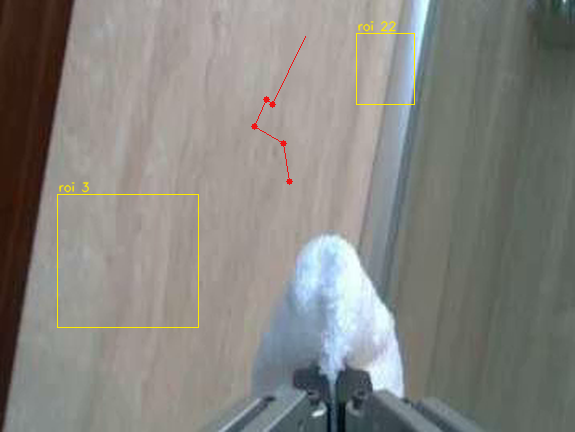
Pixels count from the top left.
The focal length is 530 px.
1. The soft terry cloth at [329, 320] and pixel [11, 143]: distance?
About 0.251 m apart.
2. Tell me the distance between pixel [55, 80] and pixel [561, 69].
They're about 0.594 m apart.
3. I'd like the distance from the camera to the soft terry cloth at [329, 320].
The depth is 0.174 m.
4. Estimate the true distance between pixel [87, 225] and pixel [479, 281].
Best guess: 0.492 m.
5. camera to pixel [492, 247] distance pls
It's roughly 0.675 m from the lens.
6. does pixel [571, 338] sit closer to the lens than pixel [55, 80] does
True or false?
false
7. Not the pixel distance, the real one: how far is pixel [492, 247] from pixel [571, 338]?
Around 0.123 m.
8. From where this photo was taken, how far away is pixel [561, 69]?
Around 0.654 m.
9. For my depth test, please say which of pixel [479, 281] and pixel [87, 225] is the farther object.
Pixel [479, 281] is further.
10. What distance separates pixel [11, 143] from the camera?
About 0.331 m from the camera.
